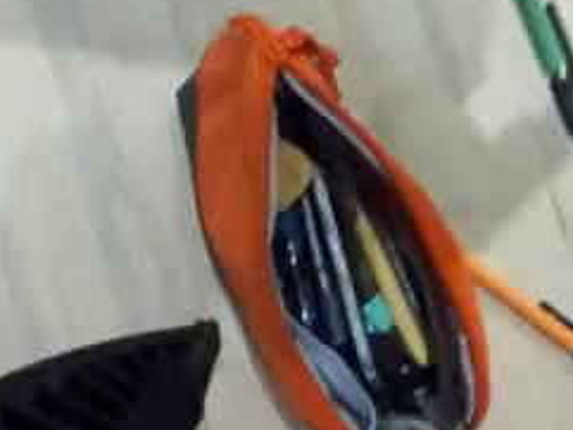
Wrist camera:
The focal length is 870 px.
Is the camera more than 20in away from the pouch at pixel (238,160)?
no
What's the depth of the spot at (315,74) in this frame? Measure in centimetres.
40.1cm from the camera.
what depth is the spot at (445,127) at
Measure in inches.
About 19.5in.
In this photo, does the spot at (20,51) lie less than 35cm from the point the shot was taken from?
no
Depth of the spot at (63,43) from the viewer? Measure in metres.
Depth: 0.475m.
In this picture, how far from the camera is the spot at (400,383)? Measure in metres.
The camera is 0.435m from the spot at (400,383).
